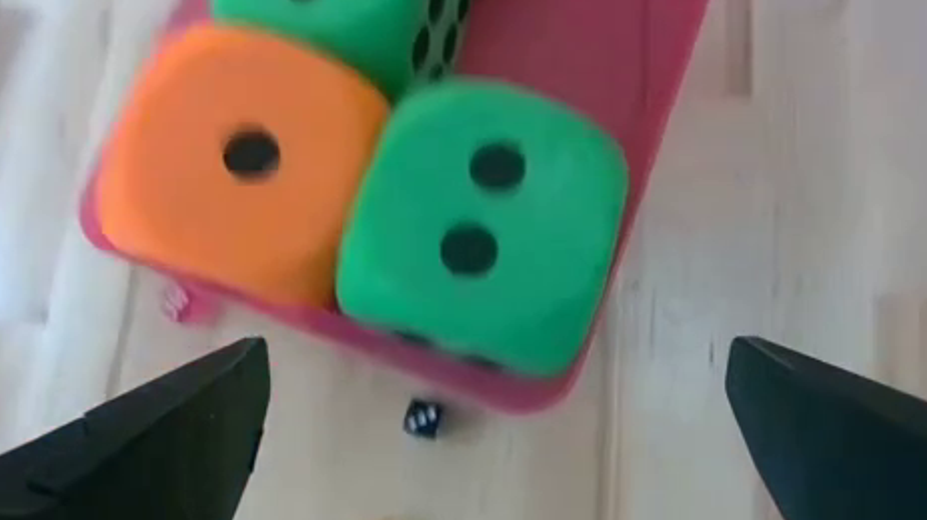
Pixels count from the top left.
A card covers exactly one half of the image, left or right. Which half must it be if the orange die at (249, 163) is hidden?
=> Left
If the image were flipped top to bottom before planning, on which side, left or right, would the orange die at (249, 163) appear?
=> Left
